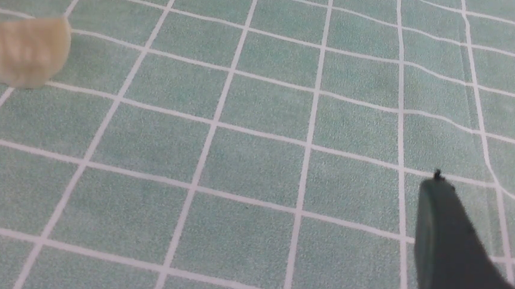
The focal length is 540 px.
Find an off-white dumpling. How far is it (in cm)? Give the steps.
Location: (14, 52)
Edges: (7, 21), (14, 86)
Apparent size = sqrt((14 - 7)^2 + (86 - 21)^2) = 65 px
Real size: about 3.1 cm
Depth = focal length * real size / apparent size = 540 * 3.1 / 65 = 25.8 cm
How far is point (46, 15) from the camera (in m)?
0.30
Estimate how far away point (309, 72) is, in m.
0.31
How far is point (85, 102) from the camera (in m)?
0.26
